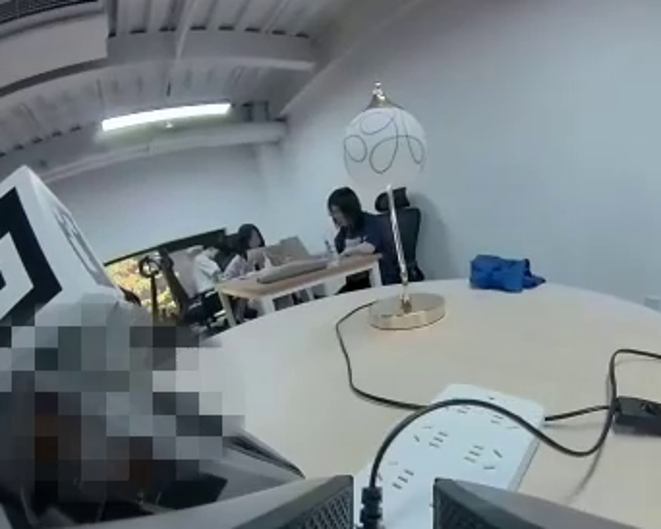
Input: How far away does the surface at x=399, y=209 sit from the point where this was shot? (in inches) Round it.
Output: about 82 in
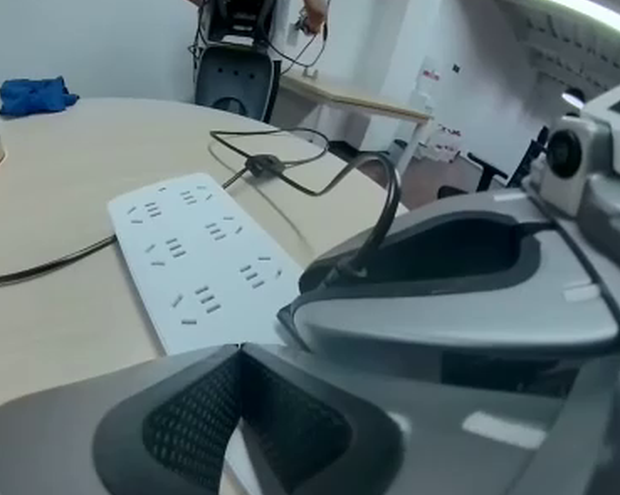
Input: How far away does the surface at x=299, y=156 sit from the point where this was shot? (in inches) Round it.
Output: about 14 in
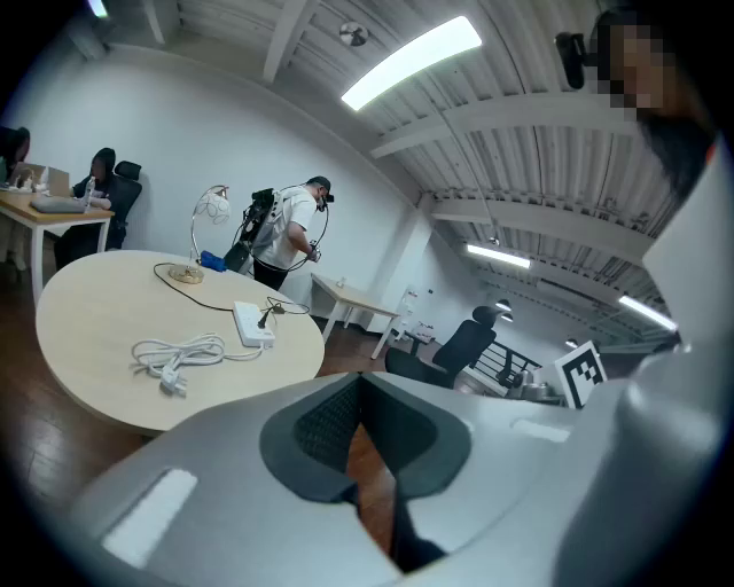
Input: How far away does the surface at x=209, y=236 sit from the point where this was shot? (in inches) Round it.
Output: about 53 in
